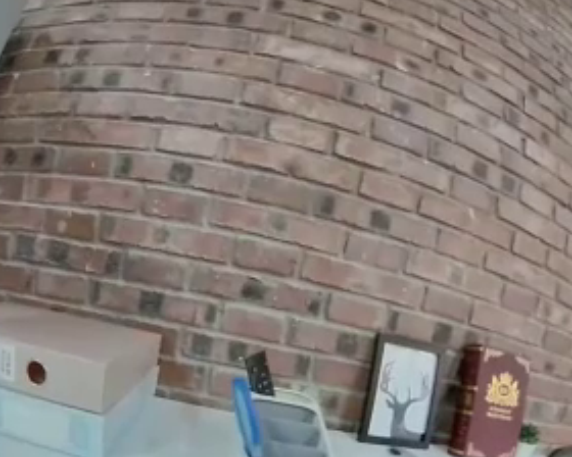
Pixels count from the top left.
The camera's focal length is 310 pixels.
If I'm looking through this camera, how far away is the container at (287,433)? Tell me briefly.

Roughly 28.3 cm.

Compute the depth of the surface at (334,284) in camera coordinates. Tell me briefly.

Depth: 54.9 cm.

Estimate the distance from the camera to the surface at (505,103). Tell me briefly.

Roughly 68.7 cm.

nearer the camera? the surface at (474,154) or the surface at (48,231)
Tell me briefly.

The surface at (48,231) is nearer the lens.

